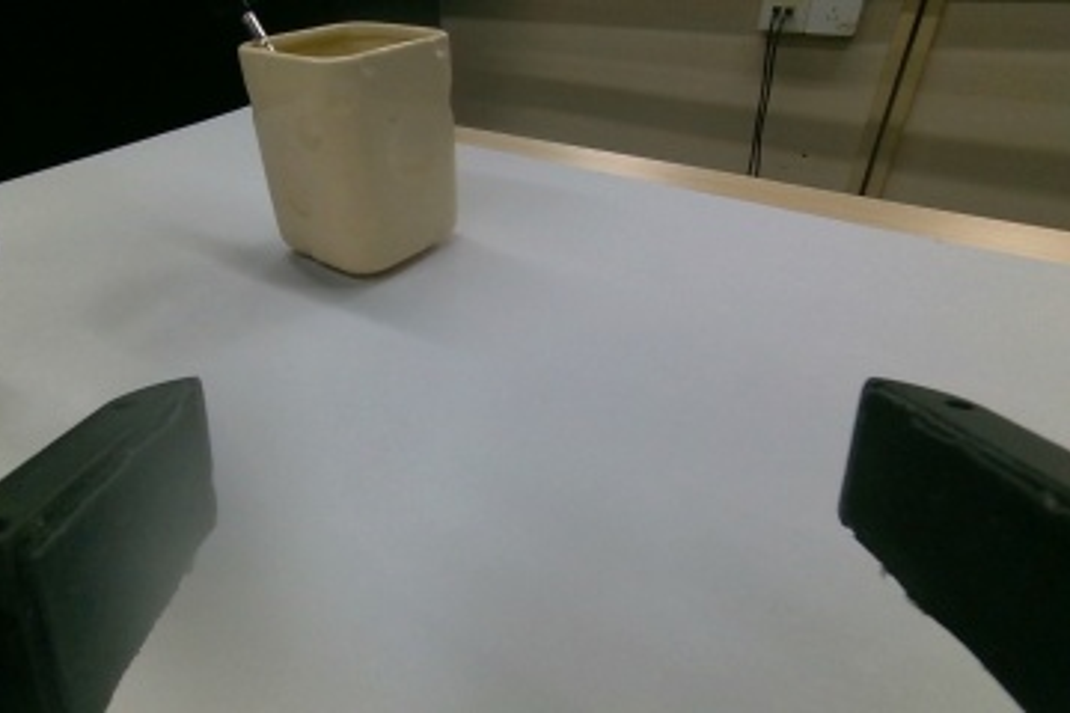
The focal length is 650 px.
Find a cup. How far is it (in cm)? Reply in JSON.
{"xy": [346, 84], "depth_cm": 27.5}
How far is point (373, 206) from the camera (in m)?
0.310
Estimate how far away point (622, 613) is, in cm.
17.4
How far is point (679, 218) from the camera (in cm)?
37.6
